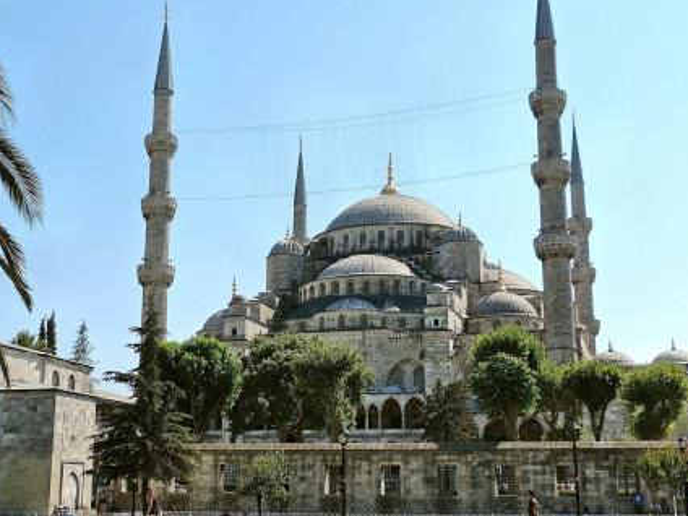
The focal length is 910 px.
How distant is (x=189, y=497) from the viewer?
85.3 ft

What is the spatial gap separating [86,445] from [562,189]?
23.5 m

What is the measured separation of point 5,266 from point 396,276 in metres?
43.0

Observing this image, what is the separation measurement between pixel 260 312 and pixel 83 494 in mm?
27098

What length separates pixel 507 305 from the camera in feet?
163

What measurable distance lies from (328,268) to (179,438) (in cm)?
3118

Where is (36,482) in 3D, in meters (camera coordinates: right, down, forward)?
(-8.29, 6.07, 24.12)

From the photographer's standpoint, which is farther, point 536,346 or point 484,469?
point 536,346

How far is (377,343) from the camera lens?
1847 inches

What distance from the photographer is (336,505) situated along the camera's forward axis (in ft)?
82.6

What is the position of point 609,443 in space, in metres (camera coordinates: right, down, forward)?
(6.94, 4.87, 24.51)

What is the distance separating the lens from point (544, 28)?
135ft

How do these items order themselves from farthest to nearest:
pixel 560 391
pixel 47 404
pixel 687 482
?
pixel 560 391, pixel 47 404, pixel 687 482

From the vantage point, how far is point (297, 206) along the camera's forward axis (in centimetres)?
6493

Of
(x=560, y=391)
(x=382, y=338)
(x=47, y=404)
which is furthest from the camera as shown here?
(x=382, y=338)

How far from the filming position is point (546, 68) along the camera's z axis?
133ft

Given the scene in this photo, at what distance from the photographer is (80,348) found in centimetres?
6327

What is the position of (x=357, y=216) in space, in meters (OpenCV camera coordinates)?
(0.89, -2.73, 59.96)

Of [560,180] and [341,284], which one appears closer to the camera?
[560,180]

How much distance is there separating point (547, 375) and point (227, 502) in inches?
570

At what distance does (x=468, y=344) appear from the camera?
46.2 meters

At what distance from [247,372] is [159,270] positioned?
6.72m

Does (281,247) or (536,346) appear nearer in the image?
(536,346)
